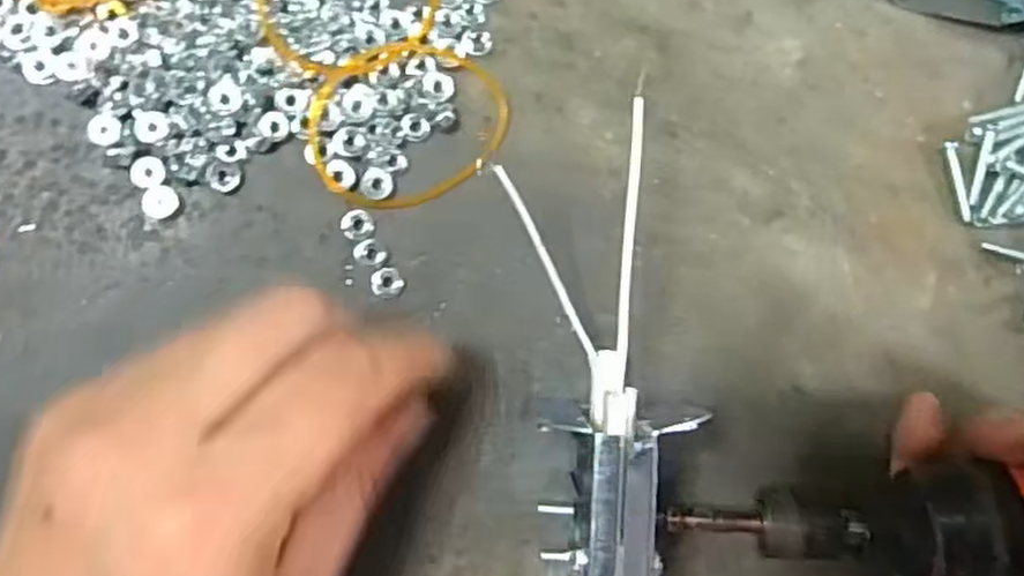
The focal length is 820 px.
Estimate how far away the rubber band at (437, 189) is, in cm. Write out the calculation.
Edges: (304, 127), (509, 127)
Real size ~ 6.1 cm
Size in the image = 509 - 304 = 205 px
Distance = focal length * real size / size in the image = 820 * 6.1 / 205 = 24.4 cm
